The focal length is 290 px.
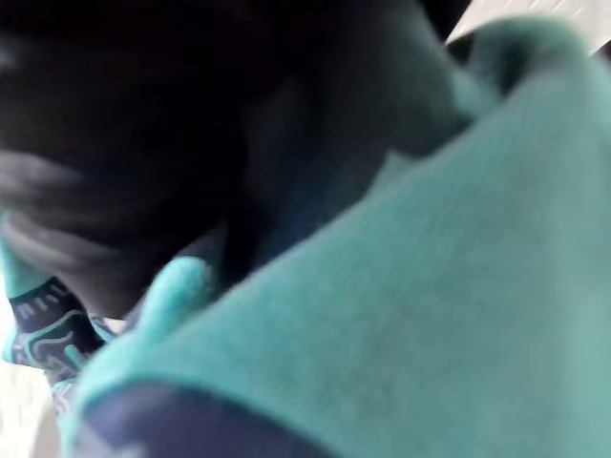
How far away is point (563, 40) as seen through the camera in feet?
0.20

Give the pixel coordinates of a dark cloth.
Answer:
(144,142)

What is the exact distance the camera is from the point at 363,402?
1.30 inches

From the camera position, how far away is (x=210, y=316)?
0.04m

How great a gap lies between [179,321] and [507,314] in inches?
1.90

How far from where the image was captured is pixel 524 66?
6.1 centimetres

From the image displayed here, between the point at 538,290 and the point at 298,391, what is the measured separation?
0.04 metres

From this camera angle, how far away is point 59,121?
64 mm

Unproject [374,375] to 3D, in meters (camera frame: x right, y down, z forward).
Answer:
(0.009, 0.016, 0.034)

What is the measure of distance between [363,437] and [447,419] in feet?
0.04

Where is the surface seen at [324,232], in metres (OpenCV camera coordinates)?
(0.005, -0.001, 0.047)

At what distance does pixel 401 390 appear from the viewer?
34 mm

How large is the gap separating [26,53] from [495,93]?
3.65 inches

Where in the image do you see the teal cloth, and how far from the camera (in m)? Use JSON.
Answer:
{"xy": [431, 286], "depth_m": 0.040}

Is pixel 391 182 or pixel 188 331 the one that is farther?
pixel 391 182

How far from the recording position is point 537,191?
0.156 ft

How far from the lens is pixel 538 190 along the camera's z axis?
0.156 feet

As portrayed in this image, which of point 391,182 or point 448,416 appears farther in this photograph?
point 391,182
